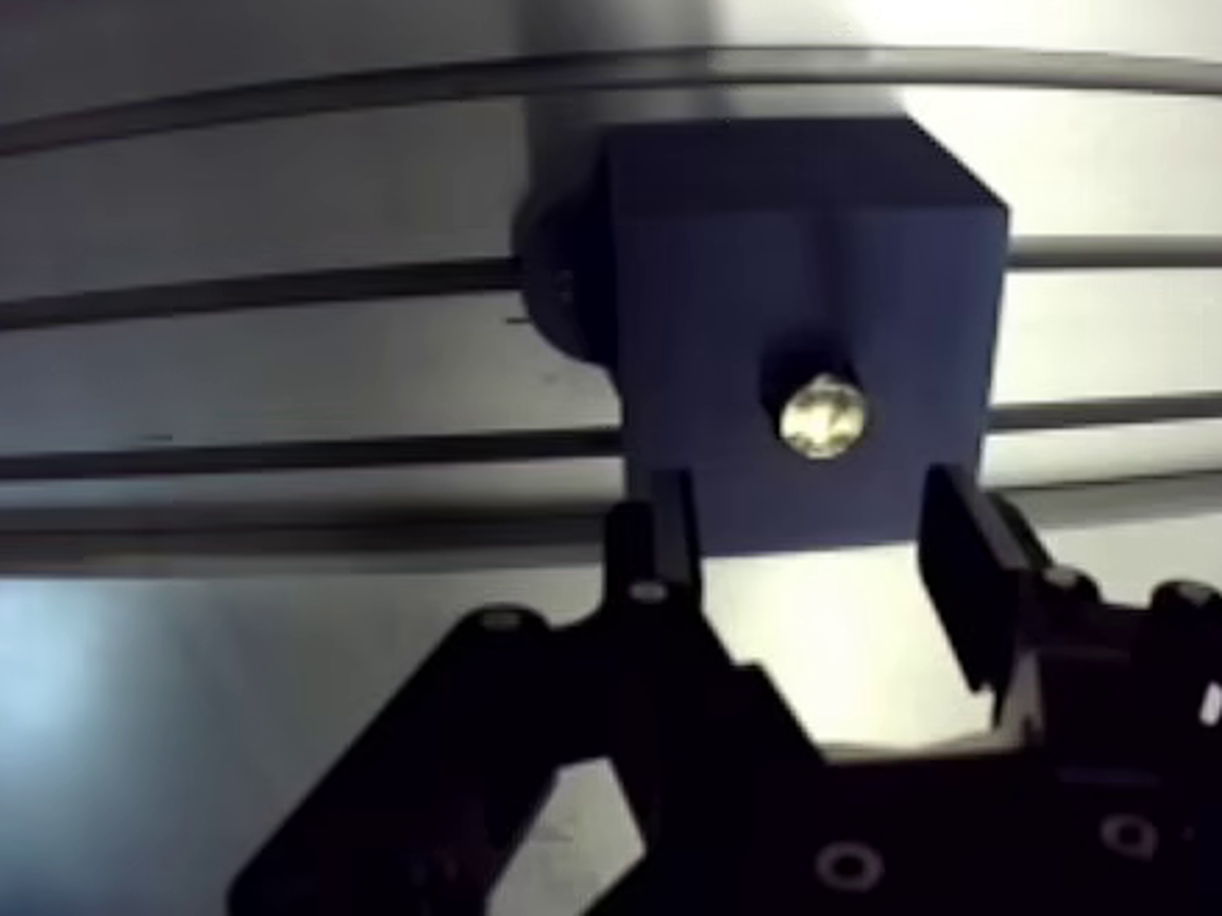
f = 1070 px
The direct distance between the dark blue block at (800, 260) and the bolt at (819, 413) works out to 3 cm.
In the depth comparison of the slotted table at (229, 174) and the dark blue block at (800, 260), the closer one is the dark blue block.
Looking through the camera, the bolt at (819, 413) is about 20 cm away.
